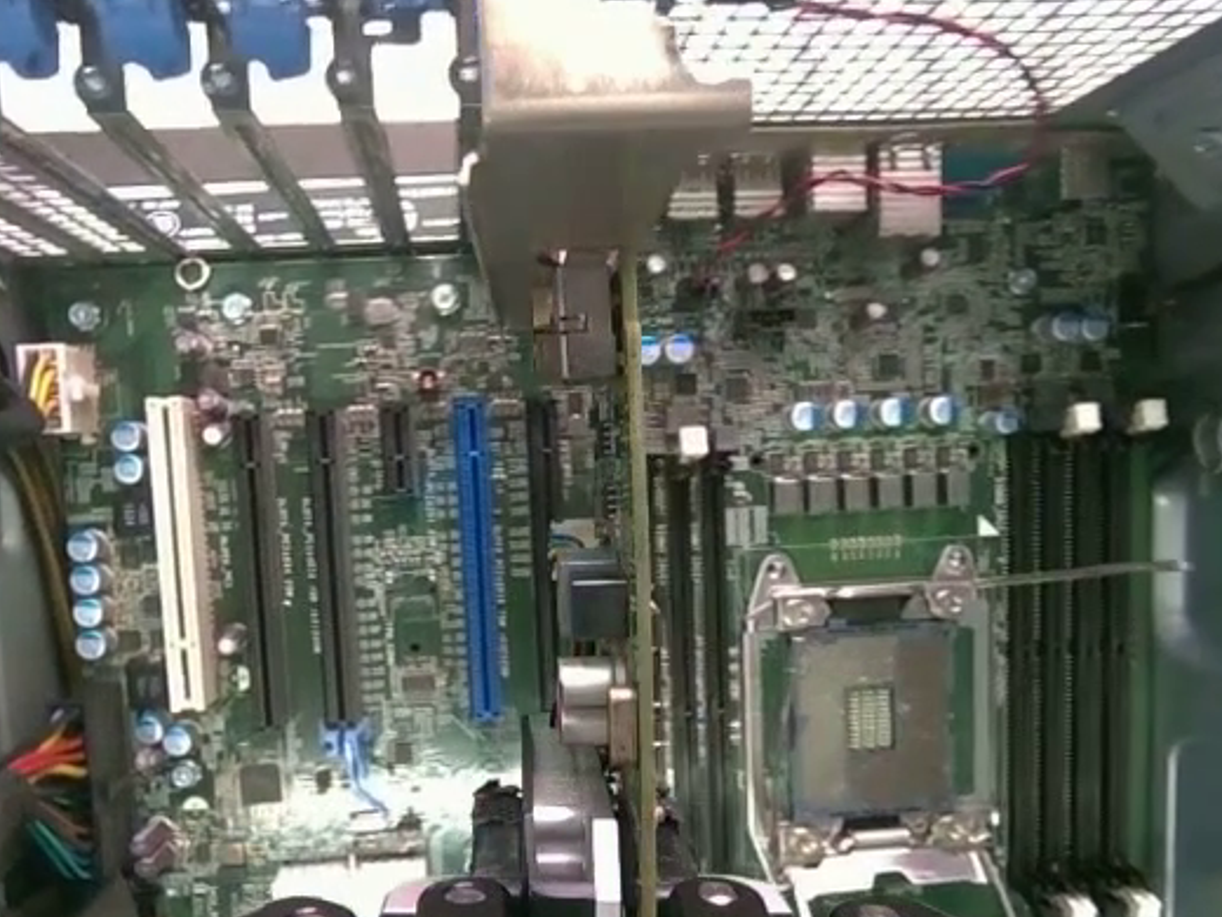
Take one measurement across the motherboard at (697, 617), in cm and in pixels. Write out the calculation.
Actual span ≈ 31.6 cm
Endpoints: (88, 668), (1142, 580)
Apparent span = √((1142 - 88)² + (668 - 580)²) = 1058 px
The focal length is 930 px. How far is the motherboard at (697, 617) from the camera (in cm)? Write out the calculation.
Distance = focal length × actual span / apparent span = 930 × 31.6 / 1058 = 27.8 cm
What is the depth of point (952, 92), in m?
0.211
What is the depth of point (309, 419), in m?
0.256
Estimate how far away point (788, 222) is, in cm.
25.9
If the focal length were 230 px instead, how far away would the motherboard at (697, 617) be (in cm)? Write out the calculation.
Distance = focal length × actual span / apparent span = 230 × 31.6 / 1058 = 6.9 cm
